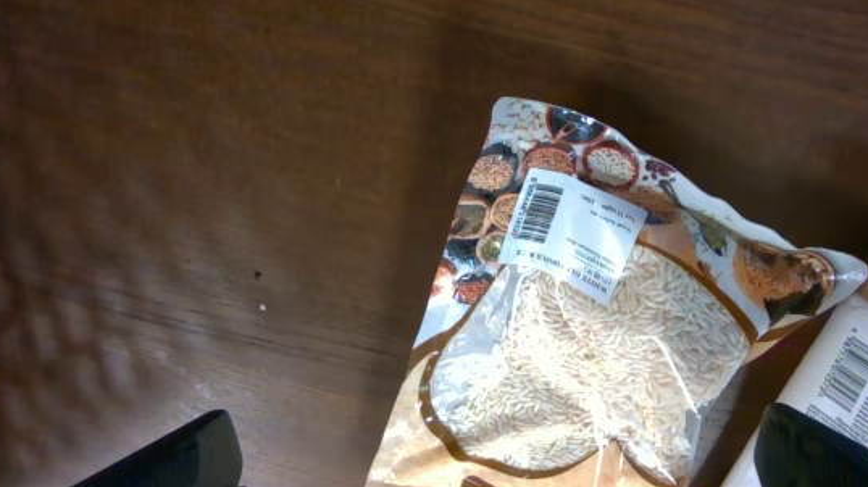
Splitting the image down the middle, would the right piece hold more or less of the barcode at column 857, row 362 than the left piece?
more

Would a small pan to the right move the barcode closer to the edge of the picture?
no

